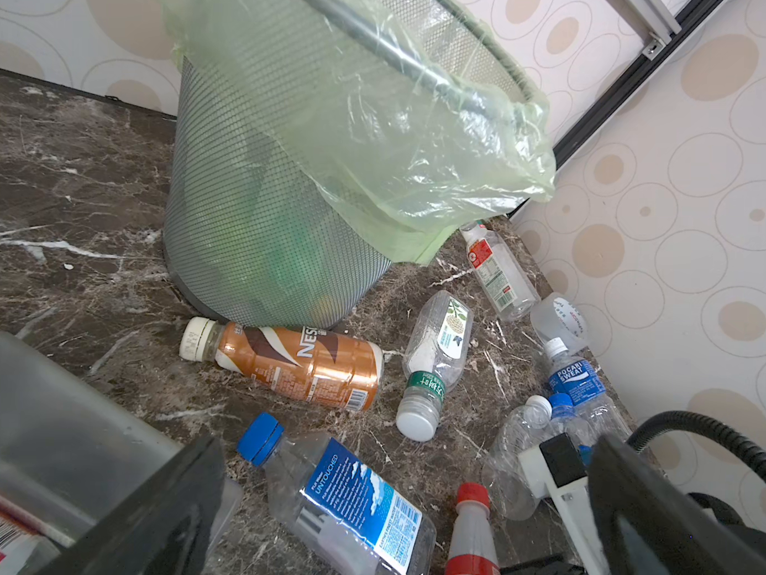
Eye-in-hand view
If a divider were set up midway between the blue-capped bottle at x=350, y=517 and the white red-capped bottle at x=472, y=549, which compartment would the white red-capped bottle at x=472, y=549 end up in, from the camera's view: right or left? right
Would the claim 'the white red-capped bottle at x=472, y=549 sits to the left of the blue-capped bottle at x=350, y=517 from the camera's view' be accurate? no
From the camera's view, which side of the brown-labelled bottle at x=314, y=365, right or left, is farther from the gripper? left
